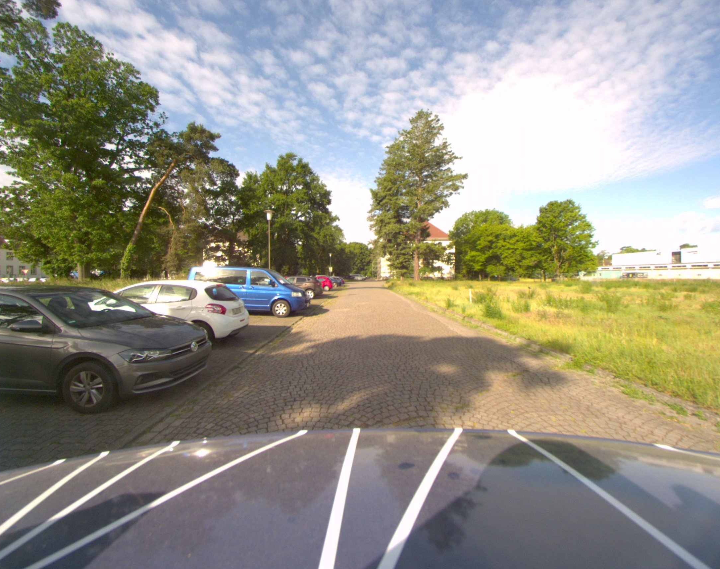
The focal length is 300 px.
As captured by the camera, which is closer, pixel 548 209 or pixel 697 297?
pixel 697 297

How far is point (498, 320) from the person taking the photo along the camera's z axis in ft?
30.7

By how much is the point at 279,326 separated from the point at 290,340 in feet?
7.32

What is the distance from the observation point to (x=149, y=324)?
4.92 m

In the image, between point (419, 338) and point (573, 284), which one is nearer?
point (419, 338)

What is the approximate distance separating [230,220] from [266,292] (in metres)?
43.9

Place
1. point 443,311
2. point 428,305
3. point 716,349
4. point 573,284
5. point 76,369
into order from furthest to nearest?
point 573,284
point 428,305
point 443,311
point 716,349
point 76,369

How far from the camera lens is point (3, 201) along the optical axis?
145 feet

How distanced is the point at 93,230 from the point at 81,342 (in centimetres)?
3754

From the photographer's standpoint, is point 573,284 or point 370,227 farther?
point 370,227

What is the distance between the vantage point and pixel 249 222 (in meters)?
52.4

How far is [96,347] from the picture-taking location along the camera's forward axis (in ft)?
11.8

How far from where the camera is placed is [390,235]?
1975 inches

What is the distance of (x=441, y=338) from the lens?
322 inches

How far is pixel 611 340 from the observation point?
729 cm

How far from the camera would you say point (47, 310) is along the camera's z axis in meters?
3.94

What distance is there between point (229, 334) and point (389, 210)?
50.2 metres

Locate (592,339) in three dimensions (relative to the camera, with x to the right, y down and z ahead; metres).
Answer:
(5.72, 1.34, 7.45)

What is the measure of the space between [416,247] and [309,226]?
99.3 ft

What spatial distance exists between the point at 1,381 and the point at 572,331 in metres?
10.8

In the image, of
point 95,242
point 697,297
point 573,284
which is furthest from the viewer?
point 95,242

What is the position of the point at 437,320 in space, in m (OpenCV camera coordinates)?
(2.97, 1.37, 11.49)

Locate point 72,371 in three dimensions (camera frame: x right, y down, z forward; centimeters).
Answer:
(-318, 96, 334)
